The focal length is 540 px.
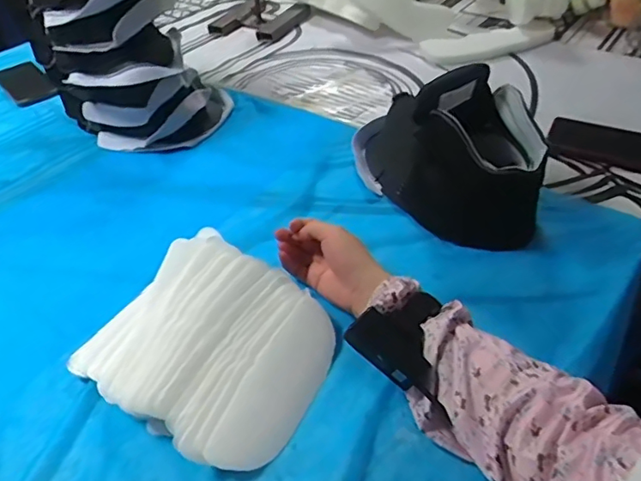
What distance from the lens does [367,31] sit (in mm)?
1020

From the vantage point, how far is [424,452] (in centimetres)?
44.8

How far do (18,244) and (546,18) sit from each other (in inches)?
33.75

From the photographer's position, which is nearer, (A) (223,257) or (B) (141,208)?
(A) (223,257)

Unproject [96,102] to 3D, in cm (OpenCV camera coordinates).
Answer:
(-32.9, -20.3, 79.6)

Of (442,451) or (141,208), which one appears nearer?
(442,451)

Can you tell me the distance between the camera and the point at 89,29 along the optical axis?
70.9cm

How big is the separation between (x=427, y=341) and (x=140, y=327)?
0.877ft

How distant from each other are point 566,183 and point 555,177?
0.053ft

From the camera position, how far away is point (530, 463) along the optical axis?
1.250 ft

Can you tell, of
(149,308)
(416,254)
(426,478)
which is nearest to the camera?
(426,478)

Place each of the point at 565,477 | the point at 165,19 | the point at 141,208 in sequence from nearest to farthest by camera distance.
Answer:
the point at 565,477
the point at 141,208
the point at 165,19

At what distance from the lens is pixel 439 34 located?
37.99 inches

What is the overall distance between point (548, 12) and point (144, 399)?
2.734 feet

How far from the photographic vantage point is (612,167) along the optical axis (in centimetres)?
67.0

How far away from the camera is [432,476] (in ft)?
1.419

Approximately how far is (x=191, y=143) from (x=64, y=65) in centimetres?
21.2

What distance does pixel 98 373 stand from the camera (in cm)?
49.2

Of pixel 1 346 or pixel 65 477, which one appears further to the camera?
pixel 1 346

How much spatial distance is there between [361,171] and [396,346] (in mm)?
320

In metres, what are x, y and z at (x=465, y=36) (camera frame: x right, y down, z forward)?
(0.248, -0.349, 0.927)

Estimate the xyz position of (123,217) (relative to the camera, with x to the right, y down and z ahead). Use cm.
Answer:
(-25.7, -3.0, 70.4)

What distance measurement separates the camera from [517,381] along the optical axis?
1.358ft
